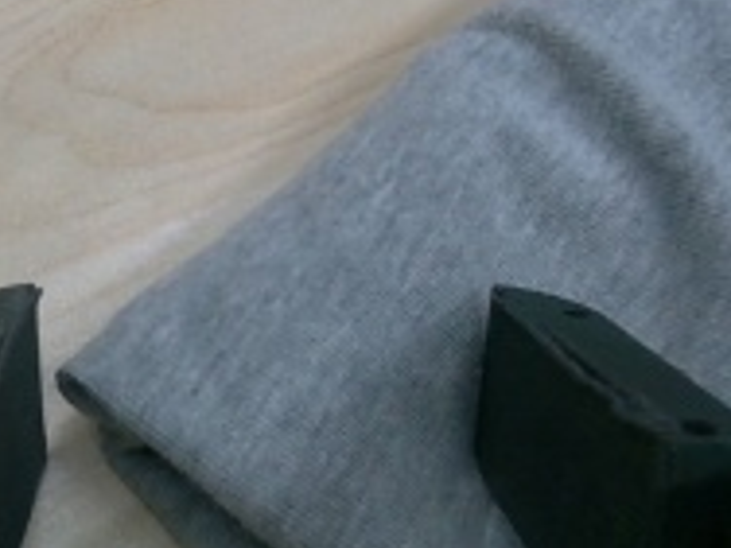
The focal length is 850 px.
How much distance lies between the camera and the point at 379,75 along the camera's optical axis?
0.528 ft

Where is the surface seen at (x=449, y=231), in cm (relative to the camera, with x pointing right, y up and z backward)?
(0.9, 0.5, -10.4)

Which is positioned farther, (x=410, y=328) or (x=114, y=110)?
(x=114, y=110)

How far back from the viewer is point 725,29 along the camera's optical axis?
157mm

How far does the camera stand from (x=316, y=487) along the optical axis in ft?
0.281

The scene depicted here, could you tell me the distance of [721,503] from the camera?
0.235 feet

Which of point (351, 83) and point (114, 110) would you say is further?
point (351, 83)

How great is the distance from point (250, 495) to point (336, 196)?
37 millimetres

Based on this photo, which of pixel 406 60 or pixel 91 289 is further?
pixel 406 60

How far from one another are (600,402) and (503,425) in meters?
0.016

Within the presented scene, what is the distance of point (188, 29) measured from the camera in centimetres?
15.0

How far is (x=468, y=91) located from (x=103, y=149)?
57mm

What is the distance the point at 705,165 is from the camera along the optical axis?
11.7 cm

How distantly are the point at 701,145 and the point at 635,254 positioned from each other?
0.019m

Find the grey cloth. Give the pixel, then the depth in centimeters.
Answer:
(620,149), 11.9 centimeters

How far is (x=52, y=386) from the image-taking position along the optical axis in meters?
0.108

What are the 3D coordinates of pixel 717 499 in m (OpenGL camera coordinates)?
(0.027, -0.017, -0.071)

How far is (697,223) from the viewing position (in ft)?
0.375
